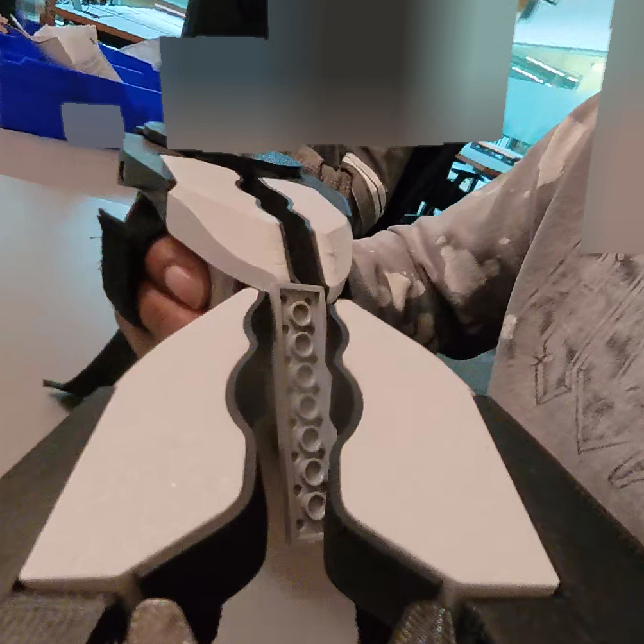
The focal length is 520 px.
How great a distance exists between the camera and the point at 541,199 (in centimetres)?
35.0

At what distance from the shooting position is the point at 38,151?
2.261ft

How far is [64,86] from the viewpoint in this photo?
28.96 inches

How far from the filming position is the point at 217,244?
14.6 centimetres

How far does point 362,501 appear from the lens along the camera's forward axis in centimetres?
7.3

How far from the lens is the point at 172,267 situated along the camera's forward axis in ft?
0.546

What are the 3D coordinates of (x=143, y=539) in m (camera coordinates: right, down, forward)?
(-0.024, 0.028, 0.065)

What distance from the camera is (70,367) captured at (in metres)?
0.314

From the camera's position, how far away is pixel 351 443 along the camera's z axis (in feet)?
0.269

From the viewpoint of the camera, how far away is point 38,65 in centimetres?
70.9
